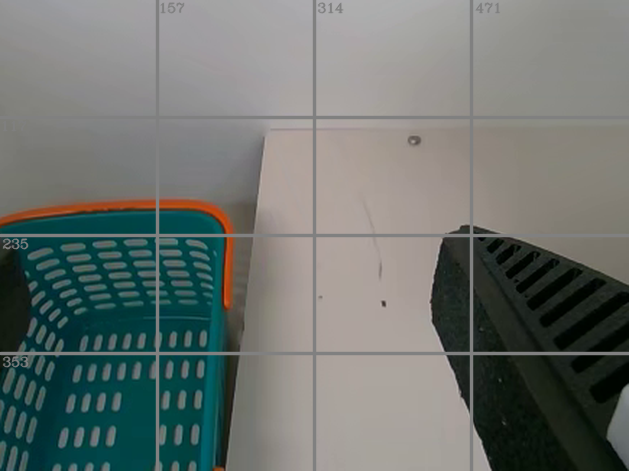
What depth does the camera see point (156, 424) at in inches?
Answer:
About 24.8 in
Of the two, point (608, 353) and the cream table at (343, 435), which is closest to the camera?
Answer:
Point (608, 353)
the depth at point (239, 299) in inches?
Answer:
About 23.2 in
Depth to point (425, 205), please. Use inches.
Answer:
About 22.9 in
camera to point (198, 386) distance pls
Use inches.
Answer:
About 25.7 in
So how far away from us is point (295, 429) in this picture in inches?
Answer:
About 18.1 in
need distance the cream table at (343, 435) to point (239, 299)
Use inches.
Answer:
About 7.5 in
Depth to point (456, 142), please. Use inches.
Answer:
About 24.9 in
